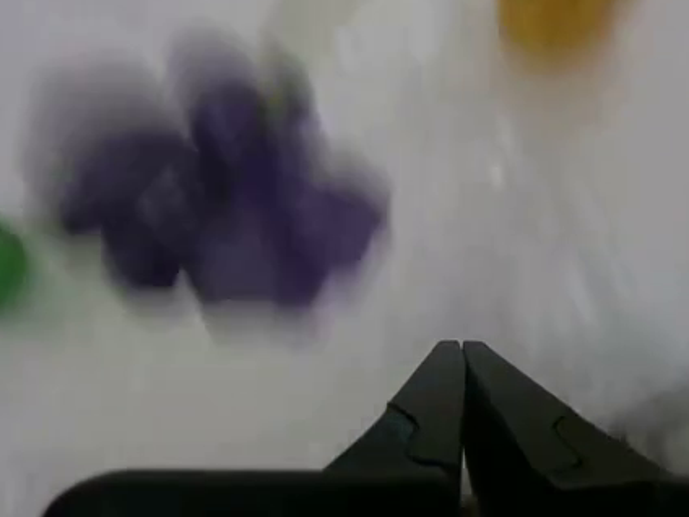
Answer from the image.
Question: Find the depth of point (x=407, y=26). Give it in cm.
Answer: The camera is 27.5 centimetres from point (x=407, y=26).

Question: At what distance from the camera does point (x=33, y=509) appear (cm)?
Answer: Somewhere near 29.7 centimetres.

Question: In this picture, how far from the camera is point (x=288, y=410) (cm)?
Answer: The depth is 27.0 centimetres.

